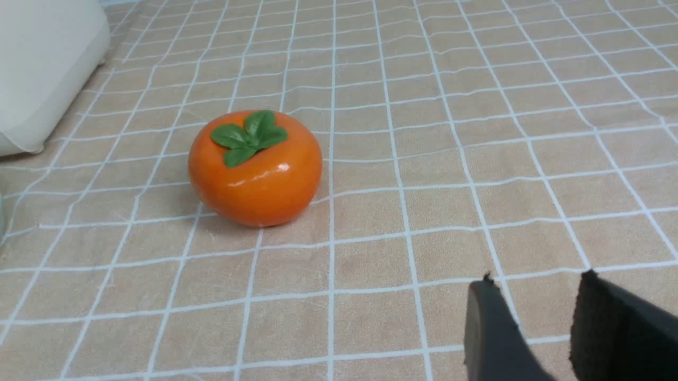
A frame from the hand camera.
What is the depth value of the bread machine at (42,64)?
Approximately 0.420 m.
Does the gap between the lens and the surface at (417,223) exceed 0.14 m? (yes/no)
yes
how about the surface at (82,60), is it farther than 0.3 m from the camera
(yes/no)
yes
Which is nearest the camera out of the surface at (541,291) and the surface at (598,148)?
The surface at (541,291), I think.
